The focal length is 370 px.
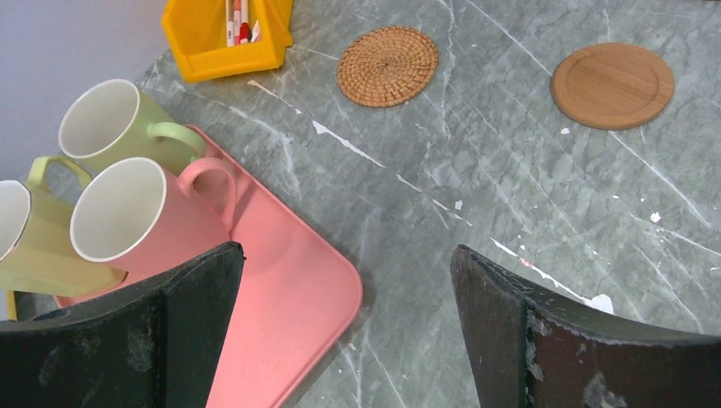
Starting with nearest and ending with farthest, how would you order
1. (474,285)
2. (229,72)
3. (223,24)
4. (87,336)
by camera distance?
1. (87,336)
2. (474,285)
3. (229,72)
4. (223,24)

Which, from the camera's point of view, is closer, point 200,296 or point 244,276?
point 200,296

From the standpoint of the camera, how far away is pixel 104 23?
0.440m

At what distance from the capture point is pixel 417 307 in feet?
0.940

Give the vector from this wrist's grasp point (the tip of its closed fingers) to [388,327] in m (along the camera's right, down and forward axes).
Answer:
(0.028, 0.077, 0.137)

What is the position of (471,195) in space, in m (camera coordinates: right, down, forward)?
(0.095, -0.010, 0.311)

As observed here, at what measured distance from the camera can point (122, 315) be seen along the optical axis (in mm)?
76

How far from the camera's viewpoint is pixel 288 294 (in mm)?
314

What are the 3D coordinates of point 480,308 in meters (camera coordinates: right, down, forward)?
(0.037, 0.031, 0.112)

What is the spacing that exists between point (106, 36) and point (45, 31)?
0.193 feet

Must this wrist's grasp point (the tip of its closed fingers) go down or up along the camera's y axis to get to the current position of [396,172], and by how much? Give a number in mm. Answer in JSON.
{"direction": "up", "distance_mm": 48}

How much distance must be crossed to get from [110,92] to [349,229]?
251mm

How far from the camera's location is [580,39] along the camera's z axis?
344 millimetres

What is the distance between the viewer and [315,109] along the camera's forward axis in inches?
15.41

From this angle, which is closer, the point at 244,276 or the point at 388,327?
the point at 388,327

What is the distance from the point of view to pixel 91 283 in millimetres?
327

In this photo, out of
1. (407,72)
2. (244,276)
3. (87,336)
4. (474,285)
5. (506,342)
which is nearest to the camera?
(87,336)

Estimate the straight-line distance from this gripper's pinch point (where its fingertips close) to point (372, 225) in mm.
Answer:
174

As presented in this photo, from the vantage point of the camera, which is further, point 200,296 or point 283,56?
point 283,56

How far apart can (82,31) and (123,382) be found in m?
0.512

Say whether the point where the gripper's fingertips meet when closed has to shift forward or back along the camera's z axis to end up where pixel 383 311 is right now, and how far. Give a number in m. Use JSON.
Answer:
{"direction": "forward", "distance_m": 0.143}

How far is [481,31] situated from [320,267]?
29.0 cm

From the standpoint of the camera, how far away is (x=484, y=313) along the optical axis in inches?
4.30

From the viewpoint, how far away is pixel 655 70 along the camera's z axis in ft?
1.002

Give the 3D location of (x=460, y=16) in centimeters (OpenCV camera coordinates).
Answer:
(10.9, -20.4, 39.3)

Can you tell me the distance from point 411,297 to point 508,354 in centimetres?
20.3

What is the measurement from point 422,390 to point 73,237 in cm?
27.3
